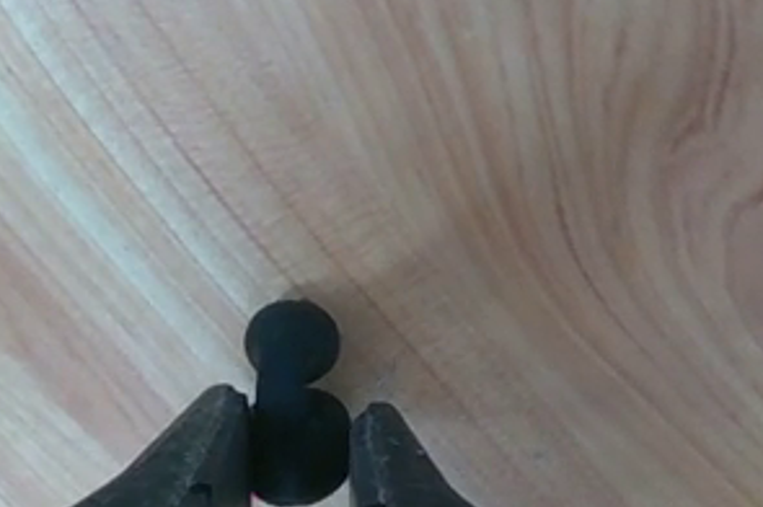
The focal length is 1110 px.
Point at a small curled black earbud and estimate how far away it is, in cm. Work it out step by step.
Location: (301, 420)
Edges: (291, 300), (303, 504)
Apparent size = sqrt((303 - 291)**2 + (504 - 300)**2) = 204 px
True size ~ 2.7 cm
Depth = focal length * true size / apparent size = 1110 * 2.7 / 204 = 14.7 cm
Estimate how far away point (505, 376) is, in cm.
15.2
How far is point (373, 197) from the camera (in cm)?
14.5
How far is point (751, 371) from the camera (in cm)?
14.7
